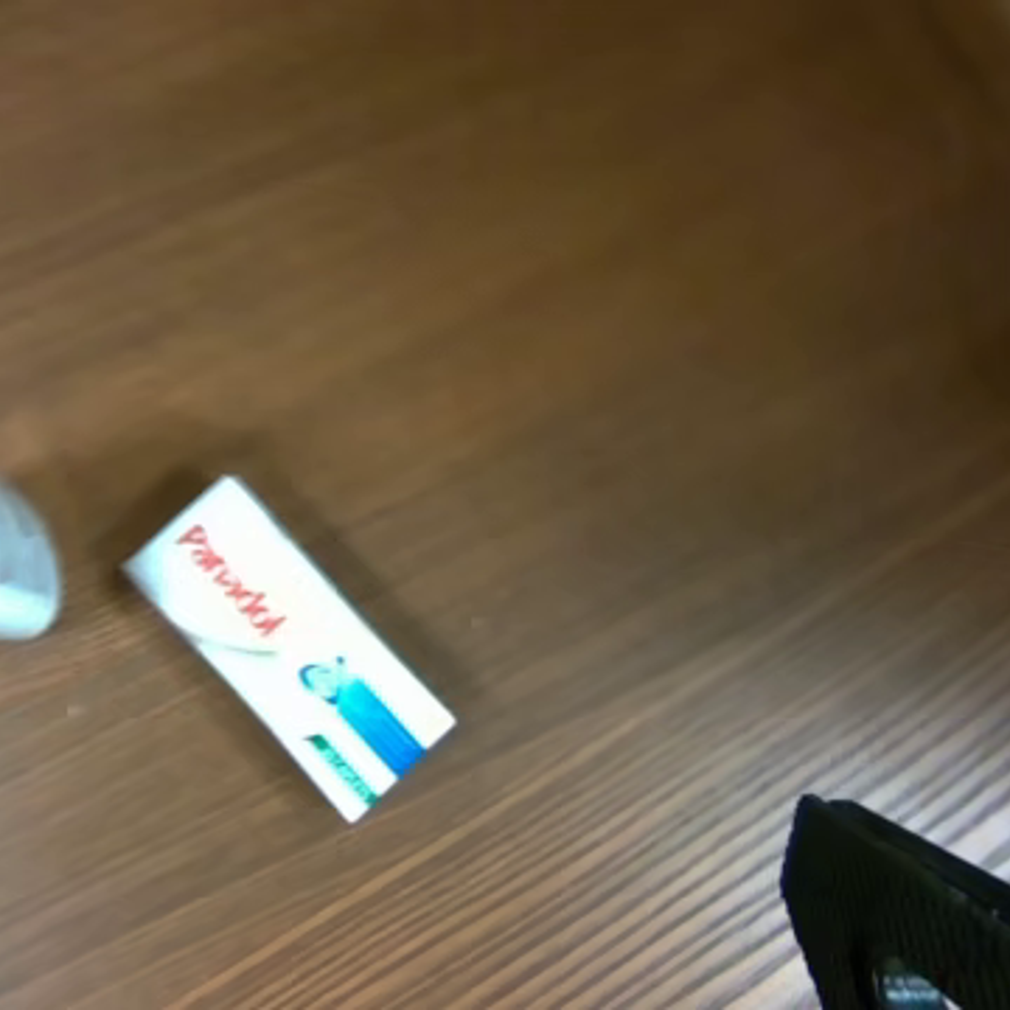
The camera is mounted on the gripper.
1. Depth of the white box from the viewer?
31.7 cm.
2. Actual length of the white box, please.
11.8 cm.
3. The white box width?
4.8 cm.
